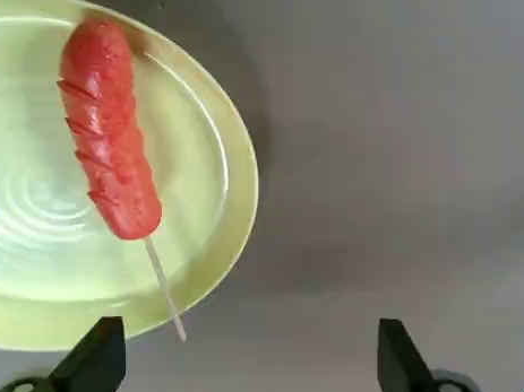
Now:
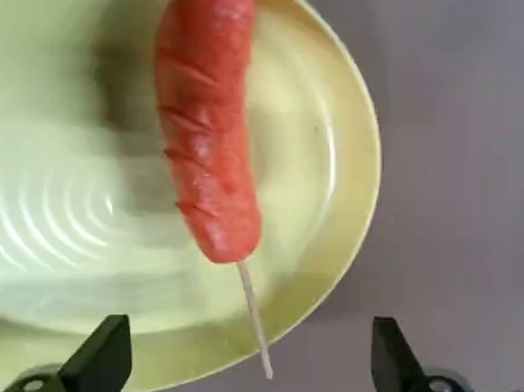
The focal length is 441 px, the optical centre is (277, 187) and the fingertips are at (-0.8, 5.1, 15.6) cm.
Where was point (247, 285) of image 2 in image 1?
[156, 258]
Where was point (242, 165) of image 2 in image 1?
[134, 163]
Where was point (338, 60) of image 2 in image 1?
[210, 84]
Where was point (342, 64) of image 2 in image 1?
[213, 88]
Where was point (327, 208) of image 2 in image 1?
[225, 200]
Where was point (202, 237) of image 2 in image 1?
[108, 219]
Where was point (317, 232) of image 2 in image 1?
[219, 218]
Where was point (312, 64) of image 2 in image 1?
[194, 86]
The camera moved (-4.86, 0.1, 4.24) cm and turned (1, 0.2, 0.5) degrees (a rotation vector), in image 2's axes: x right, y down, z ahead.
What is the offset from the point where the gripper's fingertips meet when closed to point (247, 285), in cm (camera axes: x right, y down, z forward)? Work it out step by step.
Same point in image 1: (156, 258)
Lens distortion: small
Corrected for the turn = (156, 258) rotated by (-1, -0.2, -0.5) degrees = (155, 267)
Shift in x = 155 - 247 = -92 px
Pixels from centre = 155 - 277 = -122 px
Depth = (focal length * move right - pixels from centre * move ahead) / shift = (441 * (-4.86) - (-122) * 4.24) / (-92) = (-2143.26 - (-517.28)) / (-92) = -1625.98 / (-92) = 17.7 cm
Right of the camera = (x - centre x) * depth / focal length = (247 - 277) * 17.7 / 441 = -1.2 cm
Down from the camera = (y - centre y) * depth / focal length = (285 - 187) * 17.7 / 441 = 3.9 cm
Offset = (right, down, depth) - fingertips = (-1.2, 3.9, 17.7) - (-0.8, 5.1, 15.6) = (-0.4, -1.2, 2.1) cm
Between the fingers? no
